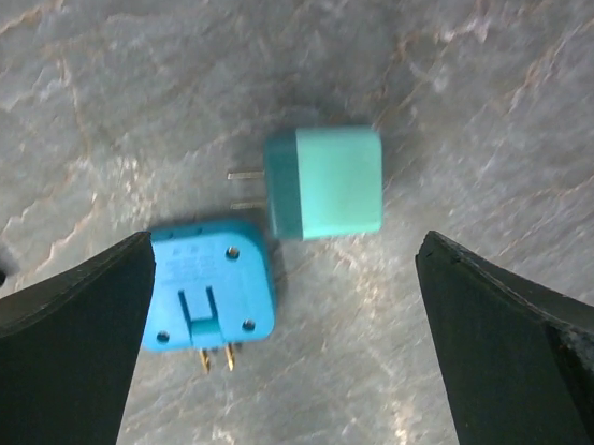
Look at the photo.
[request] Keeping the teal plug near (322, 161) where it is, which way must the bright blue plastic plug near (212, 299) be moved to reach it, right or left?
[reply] Right
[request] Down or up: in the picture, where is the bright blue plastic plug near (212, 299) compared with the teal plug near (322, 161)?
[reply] Down
